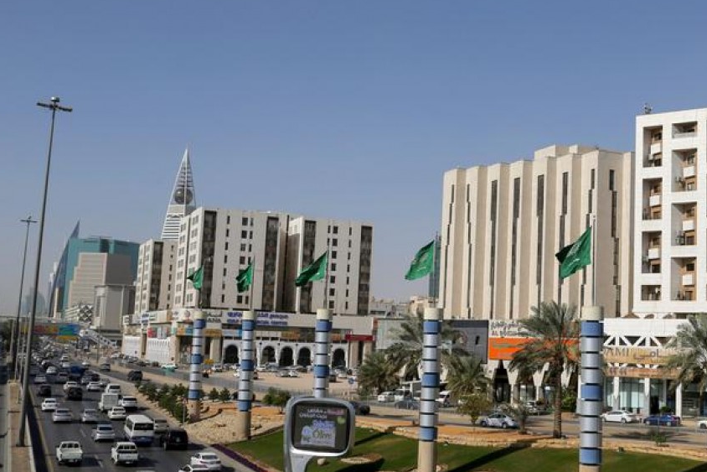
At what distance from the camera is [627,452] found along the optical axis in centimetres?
4373

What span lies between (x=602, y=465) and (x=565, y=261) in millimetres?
10127

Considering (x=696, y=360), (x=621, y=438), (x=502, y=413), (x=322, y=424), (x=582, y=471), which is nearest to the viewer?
(x=322, y=424)

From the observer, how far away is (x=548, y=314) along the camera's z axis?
175ft

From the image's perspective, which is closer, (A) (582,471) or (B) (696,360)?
(A) (582,471)

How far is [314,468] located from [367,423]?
34.7ft

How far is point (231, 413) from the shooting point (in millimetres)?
76576

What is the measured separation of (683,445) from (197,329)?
4389cm

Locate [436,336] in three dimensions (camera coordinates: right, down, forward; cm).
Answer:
(449, 547, 4648)

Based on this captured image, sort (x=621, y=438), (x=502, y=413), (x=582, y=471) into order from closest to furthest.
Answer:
(x=582, y=471) < (x=621, y=438) < (x=502, y=413)

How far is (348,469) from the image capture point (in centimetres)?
4973

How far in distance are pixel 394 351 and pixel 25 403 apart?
25495 mm

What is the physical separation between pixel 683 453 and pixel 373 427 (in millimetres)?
23565

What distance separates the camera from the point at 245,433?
65.6m

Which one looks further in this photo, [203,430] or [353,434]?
[203,430]

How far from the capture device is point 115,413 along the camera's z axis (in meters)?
78.7

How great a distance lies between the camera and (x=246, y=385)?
67119 millimetres

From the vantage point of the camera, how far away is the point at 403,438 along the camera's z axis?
2167 inches

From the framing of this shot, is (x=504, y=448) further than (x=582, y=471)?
Yes

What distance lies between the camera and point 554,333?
5340cm

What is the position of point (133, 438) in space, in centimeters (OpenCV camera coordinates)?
(-1568, 1446, 6105)

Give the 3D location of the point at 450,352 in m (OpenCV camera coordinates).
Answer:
(7.06, 8.50, 62.39)

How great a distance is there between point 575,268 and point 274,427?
32806 millimetres
